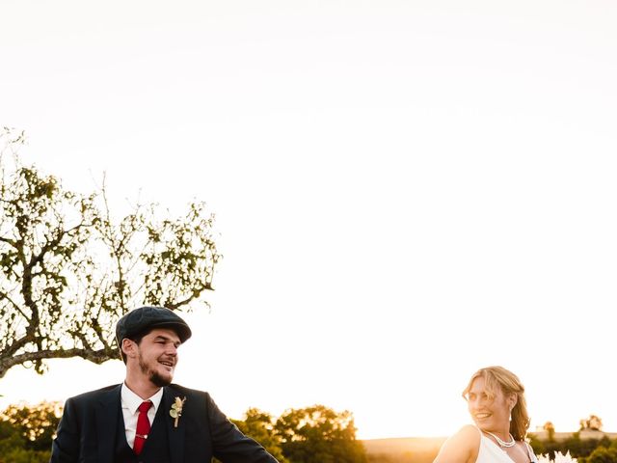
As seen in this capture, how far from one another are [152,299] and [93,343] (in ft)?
6.02

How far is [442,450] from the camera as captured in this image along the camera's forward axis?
5.26m

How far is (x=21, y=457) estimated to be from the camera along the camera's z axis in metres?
63.2

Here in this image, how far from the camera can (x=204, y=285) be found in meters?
19.6

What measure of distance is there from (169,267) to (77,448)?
50.2 ft

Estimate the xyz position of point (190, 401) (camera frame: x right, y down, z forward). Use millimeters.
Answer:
(-755, 1088, 4719)

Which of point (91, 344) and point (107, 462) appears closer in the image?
point (107, 462)

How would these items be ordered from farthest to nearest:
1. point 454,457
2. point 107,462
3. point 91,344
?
point 91,344 > point 454,457 > point 107,462

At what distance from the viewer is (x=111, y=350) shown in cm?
1802

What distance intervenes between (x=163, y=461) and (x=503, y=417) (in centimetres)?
267

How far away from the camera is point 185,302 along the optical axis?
19406 millimetres

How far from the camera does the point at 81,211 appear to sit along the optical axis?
19812mm

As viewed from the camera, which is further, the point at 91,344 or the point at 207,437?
the point at 91,344

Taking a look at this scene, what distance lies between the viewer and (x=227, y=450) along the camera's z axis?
15.5 ft

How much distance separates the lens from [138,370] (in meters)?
4.57

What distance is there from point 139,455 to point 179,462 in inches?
9.6

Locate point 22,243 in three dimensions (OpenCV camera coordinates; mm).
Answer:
(-7299, 308, 18844)

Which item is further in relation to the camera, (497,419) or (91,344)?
(91,344)

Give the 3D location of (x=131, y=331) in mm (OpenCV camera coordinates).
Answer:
(-1093, 616, 4559)

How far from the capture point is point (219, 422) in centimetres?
476

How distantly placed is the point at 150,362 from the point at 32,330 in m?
15.1

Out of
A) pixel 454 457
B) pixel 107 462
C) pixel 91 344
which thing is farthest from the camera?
pixel 91 344

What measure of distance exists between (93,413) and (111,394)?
0.50ft
